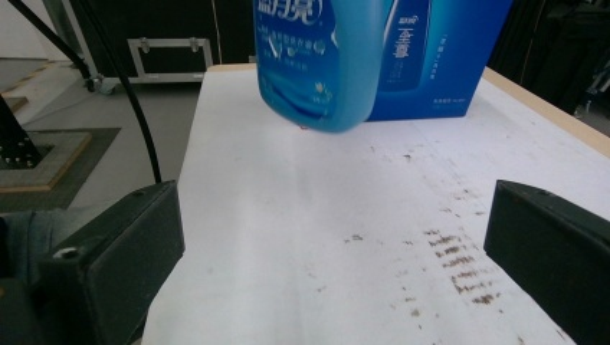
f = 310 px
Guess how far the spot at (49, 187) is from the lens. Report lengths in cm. About 128.3 cm
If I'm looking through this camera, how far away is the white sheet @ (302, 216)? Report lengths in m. About 0.288 m
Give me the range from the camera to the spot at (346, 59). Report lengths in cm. About 15.6 cm
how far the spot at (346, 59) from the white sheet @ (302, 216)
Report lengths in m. About 0.166 m
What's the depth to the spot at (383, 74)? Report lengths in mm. About 386 mm
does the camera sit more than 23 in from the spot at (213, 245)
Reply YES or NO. NO
